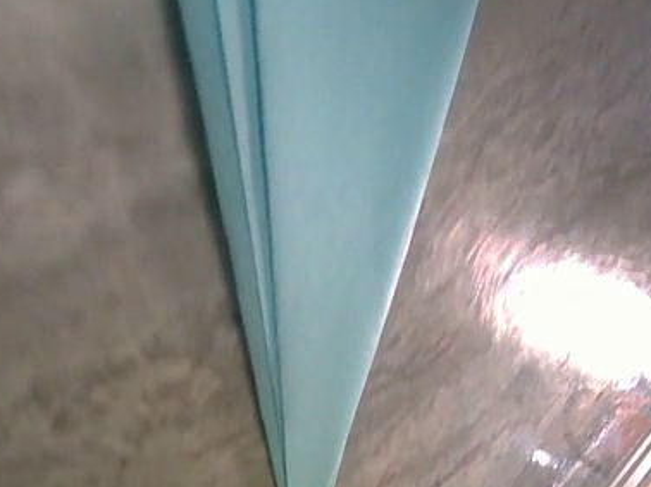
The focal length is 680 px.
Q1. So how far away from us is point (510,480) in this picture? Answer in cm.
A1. 13.9

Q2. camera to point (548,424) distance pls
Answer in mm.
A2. 142

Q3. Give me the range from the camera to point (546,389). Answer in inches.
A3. 5.2

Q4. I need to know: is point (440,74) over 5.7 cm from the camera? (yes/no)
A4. yes

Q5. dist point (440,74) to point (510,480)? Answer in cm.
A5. 9.9

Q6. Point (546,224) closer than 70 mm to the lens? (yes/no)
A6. no

